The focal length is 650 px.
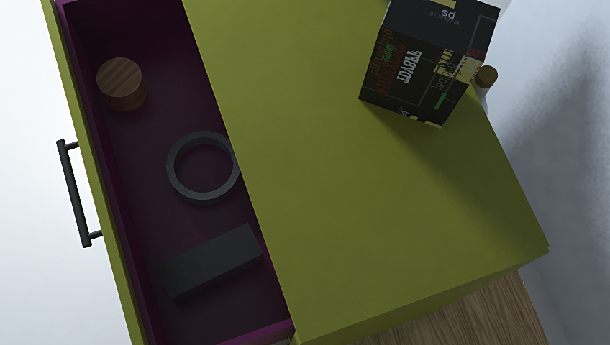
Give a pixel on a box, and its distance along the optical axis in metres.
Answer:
(428, 56), 0.607 metres

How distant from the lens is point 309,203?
2.262 ft

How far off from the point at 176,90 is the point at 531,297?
135.7cm

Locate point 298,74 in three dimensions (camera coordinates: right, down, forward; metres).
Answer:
(-0.008, -0.112, 0.740)

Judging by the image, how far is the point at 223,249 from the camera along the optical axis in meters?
0.756

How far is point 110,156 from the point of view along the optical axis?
0.797m

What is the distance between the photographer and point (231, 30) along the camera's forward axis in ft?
2.474

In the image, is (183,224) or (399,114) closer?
(399,114)

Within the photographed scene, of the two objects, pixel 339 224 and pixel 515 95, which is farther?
pixel 515 95

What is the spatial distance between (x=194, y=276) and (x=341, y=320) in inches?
7.51

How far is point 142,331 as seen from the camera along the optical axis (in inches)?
25.87

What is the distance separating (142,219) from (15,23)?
1515 millimetres

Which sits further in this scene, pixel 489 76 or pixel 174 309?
pixel 489 76

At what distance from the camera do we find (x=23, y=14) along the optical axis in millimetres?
2065

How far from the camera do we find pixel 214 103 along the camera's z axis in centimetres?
88.6

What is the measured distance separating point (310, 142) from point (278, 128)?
0.039 m

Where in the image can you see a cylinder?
(121, 84)

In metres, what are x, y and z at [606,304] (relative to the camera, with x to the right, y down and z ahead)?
(0.737, 0.322, 1.580)

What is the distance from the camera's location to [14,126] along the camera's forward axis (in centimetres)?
193.7
